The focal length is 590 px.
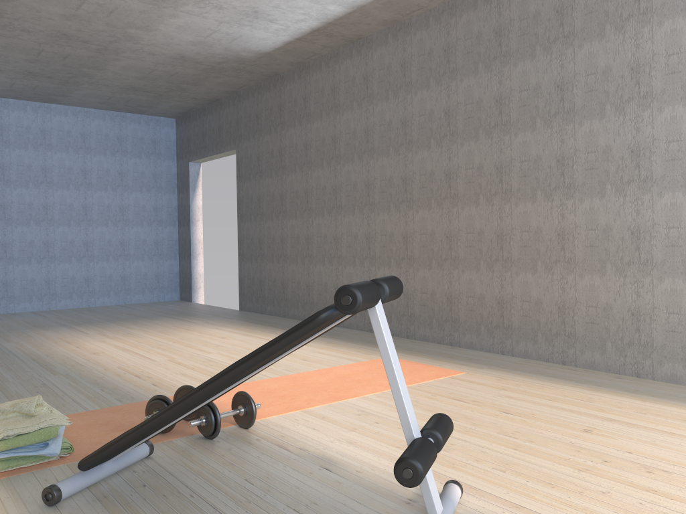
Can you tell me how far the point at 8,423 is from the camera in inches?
92.6

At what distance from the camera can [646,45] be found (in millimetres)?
3542

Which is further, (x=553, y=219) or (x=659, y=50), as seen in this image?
(x=553, y=219)

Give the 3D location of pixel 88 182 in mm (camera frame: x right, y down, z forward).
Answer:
(-3541, -1038, 8252)

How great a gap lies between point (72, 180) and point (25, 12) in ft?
11.8

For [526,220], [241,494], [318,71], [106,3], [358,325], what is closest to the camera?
[241,494]

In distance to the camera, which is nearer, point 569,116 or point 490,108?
point 569,116

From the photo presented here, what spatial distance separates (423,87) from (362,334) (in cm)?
226

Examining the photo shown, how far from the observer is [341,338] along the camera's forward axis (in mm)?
5255

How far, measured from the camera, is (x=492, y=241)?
447cm

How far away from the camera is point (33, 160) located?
782 cm

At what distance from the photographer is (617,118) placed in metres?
3.69

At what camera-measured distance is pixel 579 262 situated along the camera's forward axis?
392 cm

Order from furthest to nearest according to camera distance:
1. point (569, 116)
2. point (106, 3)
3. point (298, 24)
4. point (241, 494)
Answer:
point (298, 24), point (106, 3), point (569, 116), point (241, 494)

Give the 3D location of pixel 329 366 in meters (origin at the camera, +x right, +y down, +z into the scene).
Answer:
(-0.10, 0.76, 4.11)

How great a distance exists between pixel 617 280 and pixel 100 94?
6488mm

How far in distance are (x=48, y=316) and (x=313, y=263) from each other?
351cm

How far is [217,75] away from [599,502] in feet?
19.7

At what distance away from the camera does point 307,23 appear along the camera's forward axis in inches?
203

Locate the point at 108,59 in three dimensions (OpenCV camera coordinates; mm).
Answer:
(-2403, -2026, 6080)

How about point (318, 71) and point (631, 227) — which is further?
point (318, 71)

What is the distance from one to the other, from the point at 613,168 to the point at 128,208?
685 cm

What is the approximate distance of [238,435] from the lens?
105 inches
